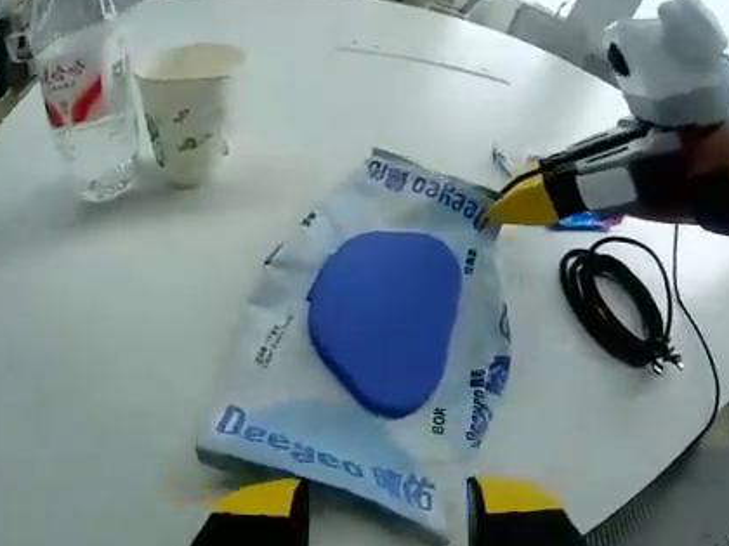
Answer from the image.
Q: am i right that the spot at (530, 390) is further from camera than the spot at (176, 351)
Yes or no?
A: yes
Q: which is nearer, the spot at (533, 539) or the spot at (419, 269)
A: spot at (533, 539)
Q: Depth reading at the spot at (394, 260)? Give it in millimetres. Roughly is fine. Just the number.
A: 200
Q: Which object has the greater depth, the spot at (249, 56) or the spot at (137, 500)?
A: spot at (249, 56)
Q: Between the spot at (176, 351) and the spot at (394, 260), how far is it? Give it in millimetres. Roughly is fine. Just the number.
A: 122
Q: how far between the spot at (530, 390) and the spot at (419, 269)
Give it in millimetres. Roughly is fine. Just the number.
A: 92
